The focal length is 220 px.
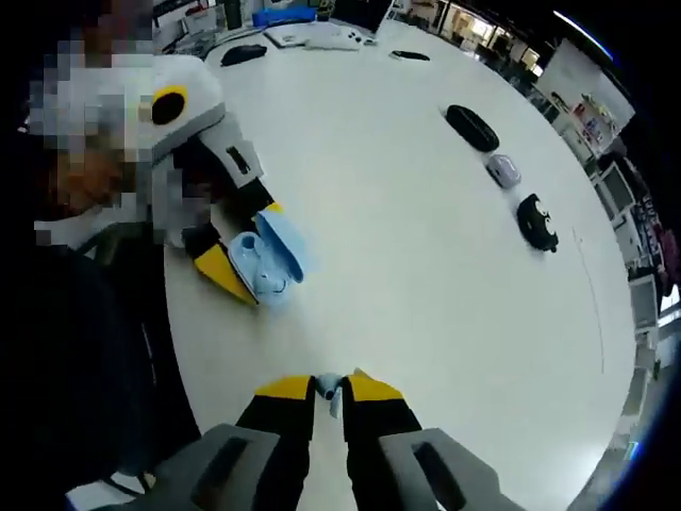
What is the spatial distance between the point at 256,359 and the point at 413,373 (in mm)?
113

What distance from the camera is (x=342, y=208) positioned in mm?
182

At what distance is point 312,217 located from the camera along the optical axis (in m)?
0.178

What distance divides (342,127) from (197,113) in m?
0.161

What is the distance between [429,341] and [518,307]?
11.4 cm

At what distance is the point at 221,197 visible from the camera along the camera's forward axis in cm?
17.9

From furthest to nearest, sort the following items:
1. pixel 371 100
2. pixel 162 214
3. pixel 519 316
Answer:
1. pixel 371 100
2. pixel 519 316
3. pixel 162 214

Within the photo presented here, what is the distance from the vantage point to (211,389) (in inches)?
5.21

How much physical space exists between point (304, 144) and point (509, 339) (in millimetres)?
277

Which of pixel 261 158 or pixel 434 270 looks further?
pixel 261 158

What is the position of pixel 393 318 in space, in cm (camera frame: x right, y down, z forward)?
(4.4, 3.5, 15.7)

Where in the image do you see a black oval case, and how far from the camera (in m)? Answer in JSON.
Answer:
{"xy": [470, 128], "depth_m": 0.218}

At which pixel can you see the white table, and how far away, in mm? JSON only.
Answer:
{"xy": [426, 245], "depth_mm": 176}

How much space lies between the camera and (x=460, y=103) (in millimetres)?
270

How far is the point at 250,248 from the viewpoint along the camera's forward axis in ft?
0.433

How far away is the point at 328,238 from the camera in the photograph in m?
0.173

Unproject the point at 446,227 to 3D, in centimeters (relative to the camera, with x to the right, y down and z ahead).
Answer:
(10.4, -3.9, 18.4)

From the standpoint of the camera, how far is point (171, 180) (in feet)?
0.385

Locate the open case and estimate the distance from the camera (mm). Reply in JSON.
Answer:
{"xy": [269, 266], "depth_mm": 120}

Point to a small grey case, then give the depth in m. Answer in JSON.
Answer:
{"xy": [502, 169], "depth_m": 0.197}

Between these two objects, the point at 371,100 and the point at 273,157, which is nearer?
the point at 273,157
